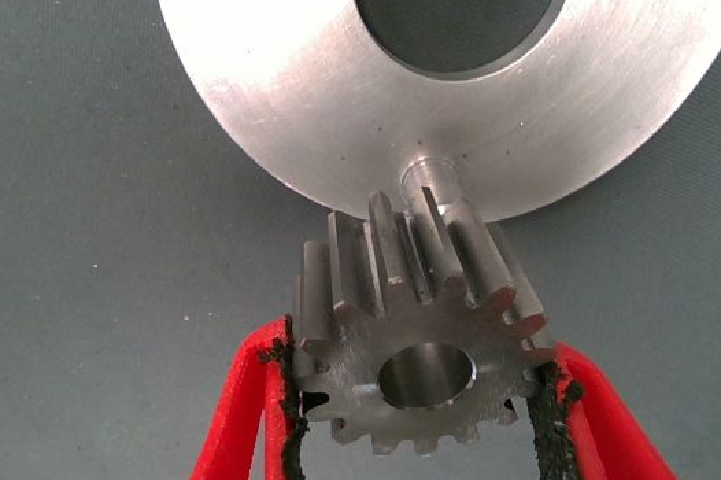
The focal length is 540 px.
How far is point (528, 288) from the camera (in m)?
0.08
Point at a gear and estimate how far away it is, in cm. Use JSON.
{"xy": [421, 325], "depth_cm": 7.7}
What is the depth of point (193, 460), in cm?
21.2
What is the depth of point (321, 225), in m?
0.16
